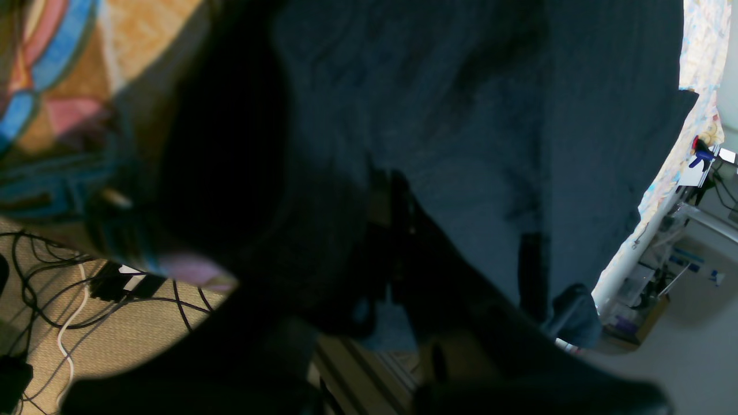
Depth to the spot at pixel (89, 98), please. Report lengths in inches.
2.5 in.
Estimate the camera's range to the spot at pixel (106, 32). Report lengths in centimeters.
6.2 cm.
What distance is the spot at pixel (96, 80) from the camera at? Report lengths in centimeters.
6.4 cm.
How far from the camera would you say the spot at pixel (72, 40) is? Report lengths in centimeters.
5.9 cm.
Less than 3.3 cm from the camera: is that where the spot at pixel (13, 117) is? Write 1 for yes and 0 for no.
0
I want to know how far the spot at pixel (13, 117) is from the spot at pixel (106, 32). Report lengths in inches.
1.0 in.
